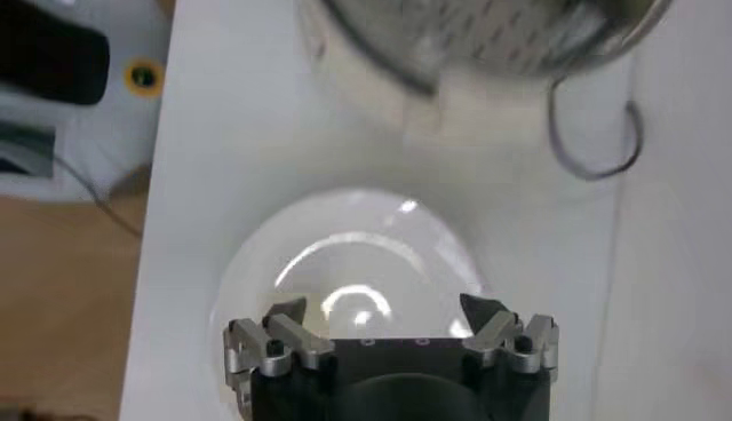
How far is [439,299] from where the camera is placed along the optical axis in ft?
1.498

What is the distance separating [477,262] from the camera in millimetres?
479

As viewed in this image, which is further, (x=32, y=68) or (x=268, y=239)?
(x=32, y=68)

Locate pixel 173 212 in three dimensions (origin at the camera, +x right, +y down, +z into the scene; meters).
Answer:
(-0.208, -0.006, 0.398)

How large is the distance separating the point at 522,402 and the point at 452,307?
0.332 m

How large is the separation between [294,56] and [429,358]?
0.380m

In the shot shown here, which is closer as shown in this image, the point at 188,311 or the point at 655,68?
the point at 188,311

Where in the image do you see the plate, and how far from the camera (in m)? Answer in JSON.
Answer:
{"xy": [344, 247], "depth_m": 0.431}

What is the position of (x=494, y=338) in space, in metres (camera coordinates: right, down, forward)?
(0.053, 0.051, 0.160)

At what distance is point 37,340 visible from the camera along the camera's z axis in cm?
100.5

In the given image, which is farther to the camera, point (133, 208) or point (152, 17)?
point (133, 208)

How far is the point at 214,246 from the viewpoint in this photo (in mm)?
407

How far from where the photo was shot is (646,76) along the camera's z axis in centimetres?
52.7

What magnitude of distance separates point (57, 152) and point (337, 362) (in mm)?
959

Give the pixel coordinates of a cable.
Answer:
[594, 175]

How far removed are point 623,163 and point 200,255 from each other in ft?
1.863

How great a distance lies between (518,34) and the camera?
31.9 centimetres

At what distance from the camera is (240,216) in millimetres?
413

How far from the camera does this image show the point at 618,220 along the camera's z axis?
1.733 ft
